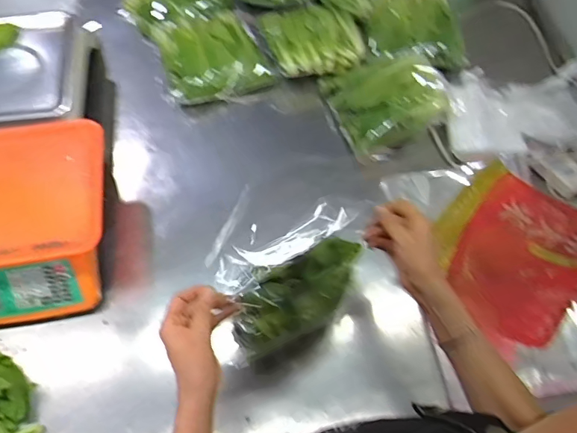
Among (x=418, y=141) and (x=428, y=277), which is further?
(x=418, y=141)

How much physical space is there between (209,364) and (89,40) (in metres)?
0.674

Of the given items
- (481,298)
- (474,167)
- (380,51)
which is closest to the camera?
(481,298)

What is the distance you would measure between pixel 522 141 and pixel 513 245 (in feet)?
0.526

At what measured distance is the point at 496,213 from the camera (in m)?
0.702

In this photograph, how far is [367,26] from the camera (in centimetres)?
81.5

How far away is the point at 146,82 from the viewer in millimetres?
855

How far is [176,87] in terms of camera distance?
0.806m

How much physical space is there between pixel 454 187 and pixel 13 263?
0.645 m

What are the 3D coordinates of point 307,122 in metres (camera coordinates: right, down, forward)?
(0.034, -0.171, 0.838)

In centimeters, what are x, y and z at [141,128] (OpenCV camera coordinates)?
(-27.5, -16.5, 85.8)

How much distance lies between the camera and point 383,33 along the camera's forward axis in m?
0.797

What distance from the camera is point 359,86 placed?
775 millimetres

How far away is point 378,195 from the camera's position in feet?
2.491

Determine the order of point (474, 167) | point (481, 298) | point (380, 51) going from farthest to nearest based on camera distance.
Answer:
1. point (380, 51)
2. point (474, 167)
3. point (481, 298)

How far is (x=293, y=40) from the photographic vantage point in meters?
0.797

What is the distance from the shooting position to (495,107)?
0.712 m

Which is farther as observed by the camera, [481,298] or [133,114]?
[133,114]

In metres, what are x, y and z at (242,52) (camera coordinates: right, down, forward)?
(-0.083, -0.293, 0.820)

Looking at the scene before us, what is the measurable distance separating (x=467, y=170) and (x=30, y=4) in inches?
36.16

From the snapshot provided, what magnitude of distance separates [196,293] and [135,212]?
32.3cm

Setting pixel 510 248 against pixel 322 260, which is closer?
pixel 322 260

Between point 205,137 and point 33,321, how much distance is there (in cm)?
40.4
